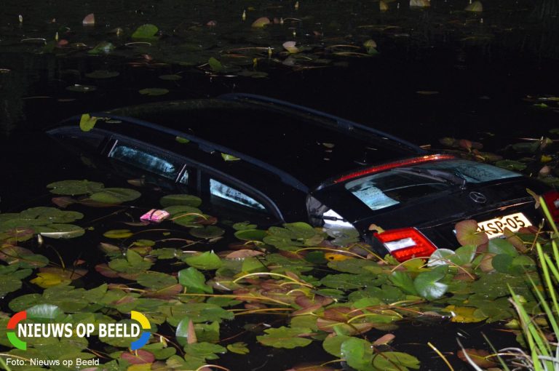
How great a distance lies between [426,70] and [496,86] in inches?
57.4

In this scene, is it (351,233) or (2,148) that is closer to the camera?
(351,233)

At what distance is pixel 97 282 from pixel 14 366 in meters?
1.56

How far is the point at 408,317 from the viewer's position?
7.22 m

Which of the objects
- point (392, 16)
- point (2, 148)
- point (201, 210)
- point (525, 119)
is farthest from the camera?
point (392, 16)

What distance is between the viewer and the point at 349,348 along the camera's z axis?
6436 mm

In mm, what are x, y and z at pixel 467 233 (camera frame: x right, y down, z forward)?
(951, 245, 7571)

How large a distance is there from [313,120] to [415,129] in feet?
13.2

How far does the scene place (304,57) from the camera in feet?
60.7

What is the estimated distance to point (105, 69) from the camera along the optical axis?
16877 mm

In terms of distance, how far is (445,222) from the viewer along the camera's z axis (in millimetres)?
7649

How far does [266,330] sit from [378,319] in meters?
0.57

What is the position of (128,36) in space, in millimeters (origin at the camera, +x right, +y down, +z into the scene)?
(-2039, -2019, 20229)

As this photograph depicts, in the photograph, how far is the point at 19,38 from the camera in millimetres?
19381

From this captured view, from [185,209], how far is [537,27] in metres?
15.5

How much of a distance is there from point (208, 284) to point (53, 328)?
1096mm

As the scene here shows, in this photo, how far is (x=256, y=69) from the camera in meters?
17.4

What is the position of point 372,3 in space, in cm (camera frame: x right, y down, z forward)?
(166, -325, 2674)

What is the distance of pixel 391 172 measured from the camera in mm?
8184

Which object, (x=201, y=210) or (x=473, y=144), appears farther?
(x=473, y=144)

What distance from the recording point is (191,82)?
1612 cm

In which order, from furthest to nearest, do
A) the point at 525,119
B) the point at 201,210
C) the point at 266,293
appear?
the point at 525,119 > the point at 201,210 > the point at 266,293

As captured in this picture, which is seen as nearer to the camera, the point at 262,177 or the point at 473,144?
the point at 262,177
